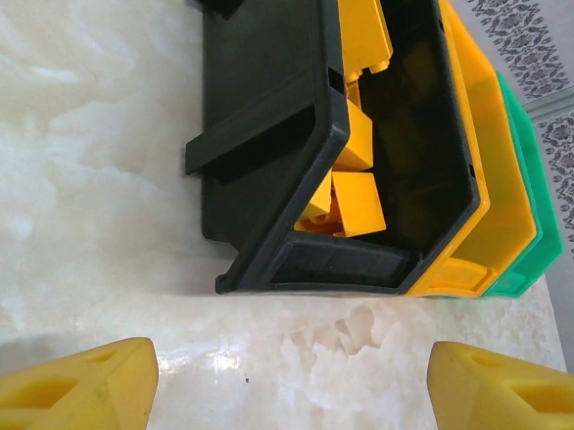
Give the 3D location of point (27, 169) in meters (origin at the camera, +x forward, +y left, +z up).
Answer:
(0.119, 0.081, 0.014)

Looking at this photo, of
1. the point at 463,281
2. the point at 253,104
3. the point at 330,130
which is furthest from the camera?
the point at 463,281

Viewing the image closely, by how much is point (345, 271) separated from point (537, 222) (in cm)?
19.0

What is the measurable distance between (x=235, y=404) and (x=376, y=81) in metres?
0.192

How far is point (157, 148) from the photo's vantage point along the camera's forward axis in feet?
0.510

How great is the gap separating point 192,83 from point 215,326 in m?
0.108

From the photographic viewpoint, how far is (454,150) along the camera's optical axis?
19.3 centimetres

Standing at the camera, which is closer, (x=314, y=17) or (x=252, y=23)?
(x=314, y=17)

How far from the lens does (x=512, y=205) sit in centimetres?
28.0

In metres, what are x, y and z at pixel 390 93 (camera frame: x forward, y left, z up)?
(0.226, -0.061, 0.071)

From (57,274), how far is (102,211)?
0.085ft

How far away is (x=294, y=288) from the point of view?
0.147 m

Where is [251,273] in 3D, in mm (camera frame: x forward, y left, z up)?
(127, 12, -19)

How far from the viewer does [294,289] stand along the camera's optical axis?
0.148 meters

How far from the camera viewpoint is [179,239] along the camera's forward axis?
0.153 m

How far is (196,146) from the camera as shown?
0.155 metres

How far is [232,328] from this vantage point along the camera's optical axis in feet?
0.528

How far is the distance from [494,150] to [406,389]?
189 mm

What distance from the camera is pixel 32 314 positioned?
0.111m

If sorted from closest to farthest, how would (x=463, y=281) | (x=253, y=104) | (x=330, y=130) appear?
(x=330, y=130)
(x=253, y=104)
(x=463, y=281)

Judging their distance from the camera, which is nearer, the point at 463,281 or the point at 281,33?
the point at 281,33

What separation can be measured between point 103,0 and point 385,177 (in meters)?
0.159

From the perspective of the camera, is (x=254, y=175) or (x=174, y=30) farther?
(x=174, y=30)
